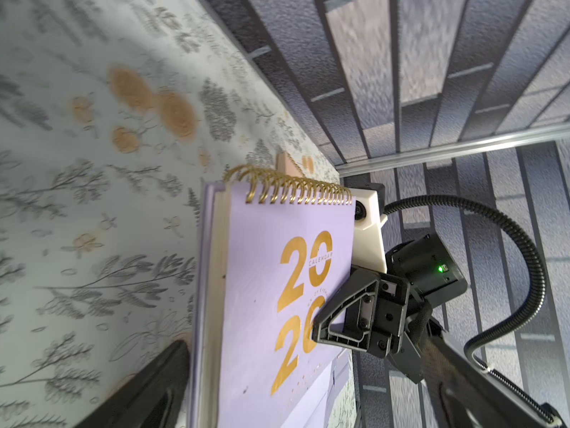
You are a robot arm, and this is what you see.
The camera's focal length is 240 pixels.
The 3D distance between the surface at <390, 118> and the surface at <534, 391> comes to 77.1 centimetres.
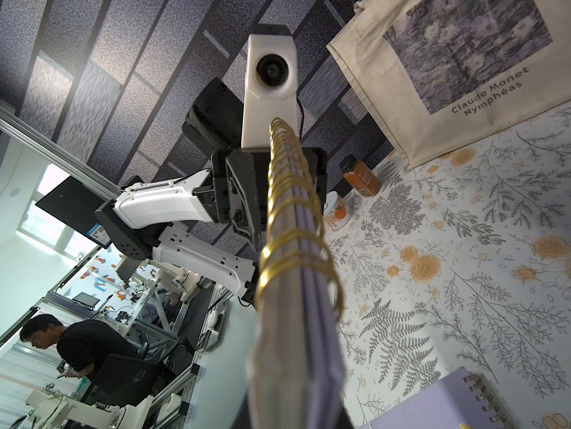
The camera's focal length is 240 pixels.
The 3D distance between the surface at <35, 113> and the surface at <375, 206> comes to 91.5 centimetres.
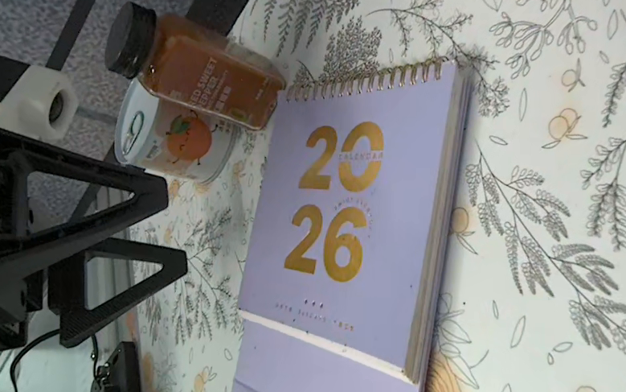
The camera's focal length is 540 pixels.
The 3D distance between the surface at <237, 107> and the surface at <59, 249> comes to 16.1 centimetres.
